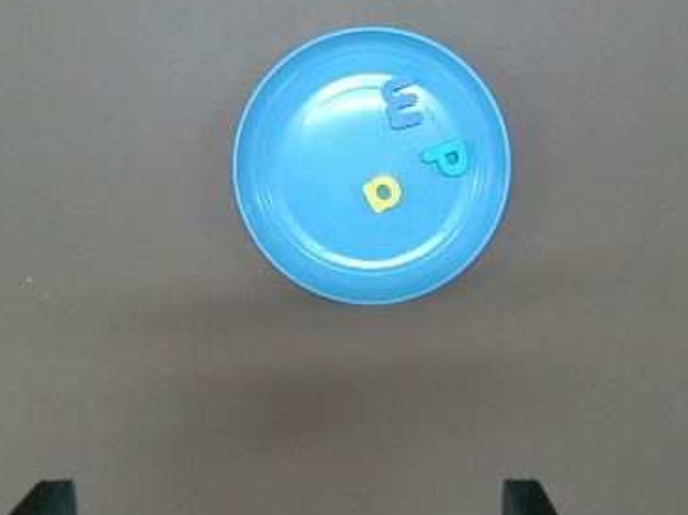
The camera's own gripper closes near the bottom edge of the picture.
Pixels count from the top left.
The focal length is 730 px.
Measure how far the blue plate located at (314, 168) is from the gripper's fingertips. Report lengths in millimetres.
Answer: 382 millimeters
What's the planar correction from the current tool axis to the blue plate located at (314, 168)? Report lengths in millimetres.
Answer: 8 millimeters left, 69 millimeters up
